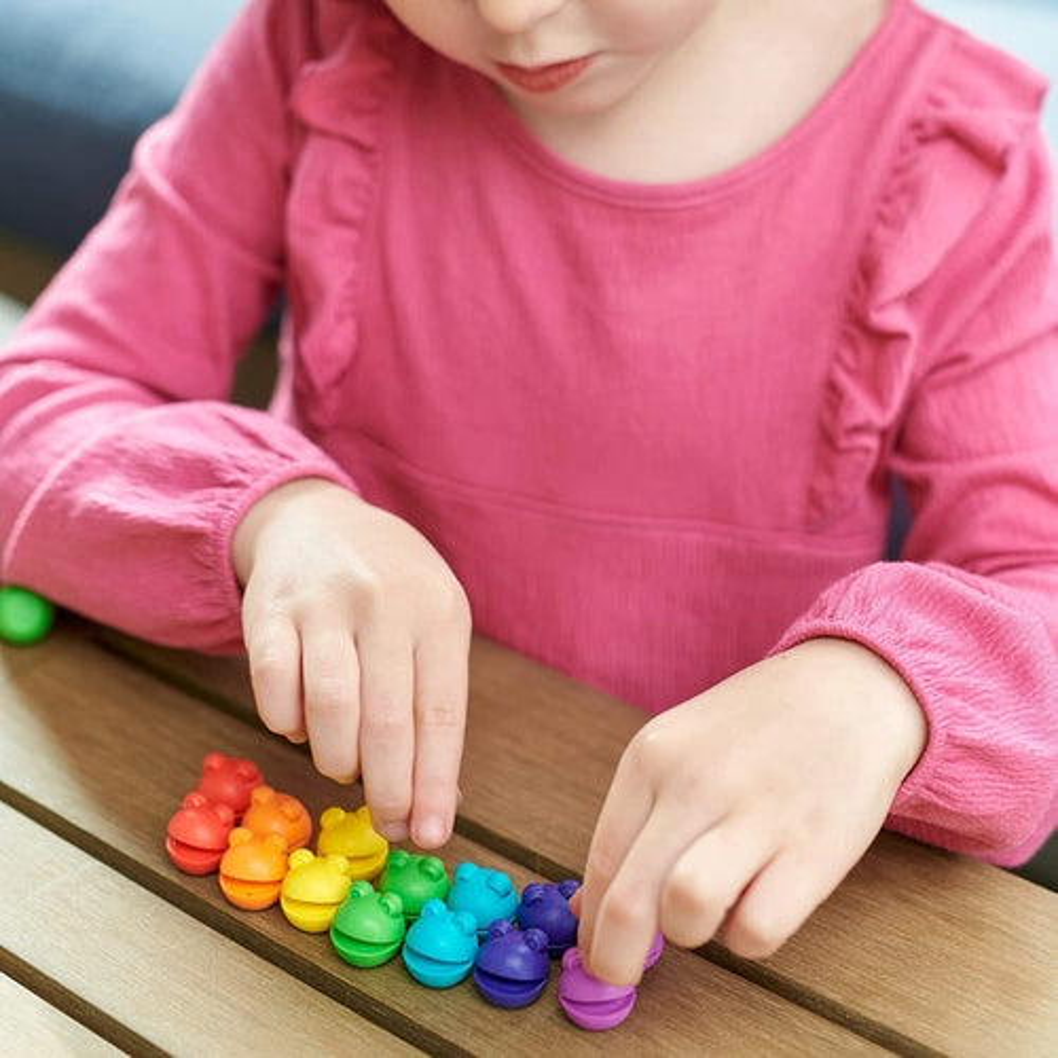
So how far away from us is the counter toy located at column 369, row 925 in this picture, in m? 0.787
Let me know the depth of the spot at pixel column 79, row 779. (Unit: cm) 86.2
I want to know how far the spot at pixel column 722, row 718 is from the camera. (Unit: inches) 30.5
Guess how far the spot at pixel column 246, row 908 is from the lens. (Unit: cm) 81.3
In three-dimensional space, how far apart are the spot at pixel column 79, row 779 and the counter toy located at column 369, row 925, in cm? 12.7
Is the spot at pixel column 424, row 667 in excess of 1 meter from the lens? no
